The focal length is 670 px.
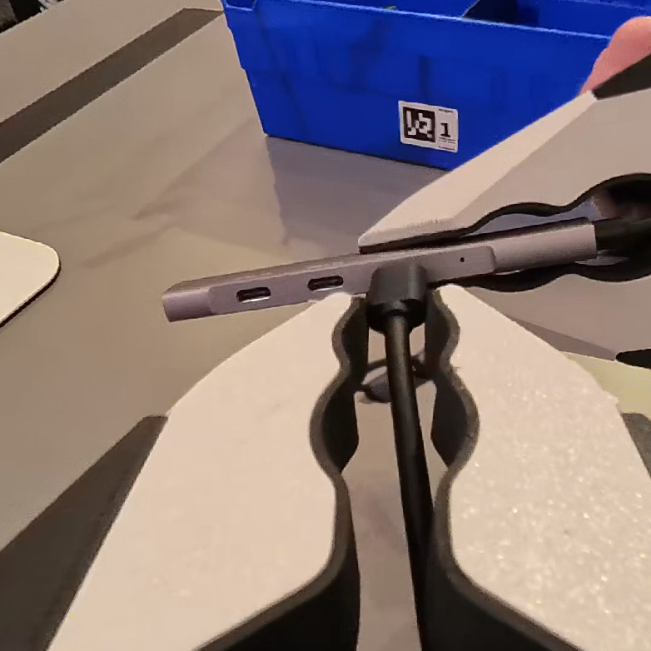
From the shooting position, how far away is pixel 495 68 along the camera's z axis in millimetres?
381

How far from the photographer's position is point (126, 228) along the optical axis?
1.445ft

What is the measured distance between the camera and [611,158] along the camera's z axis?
0.150 meters

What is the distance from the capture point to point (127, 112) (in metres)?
0.563

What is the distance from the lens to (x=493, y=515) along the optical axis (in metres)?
0.076

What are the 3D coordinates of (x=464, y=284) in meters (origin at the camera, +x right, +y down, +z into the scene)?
(0.034, -0.009, 0.157)

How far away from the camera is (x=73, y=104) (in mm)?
583

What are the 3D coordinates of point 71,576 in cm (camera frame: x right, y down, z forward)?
(-2.6, 2.7, 7.3)

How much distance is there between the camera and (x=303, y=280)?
0.512 ft

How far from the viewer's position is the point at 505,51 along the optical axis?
14.57 inches

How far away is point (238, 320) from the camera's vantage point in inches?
14.40

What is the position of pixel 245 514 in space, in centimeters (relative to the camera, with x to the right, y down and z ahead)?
(-0.9, 2.2, 7.9)
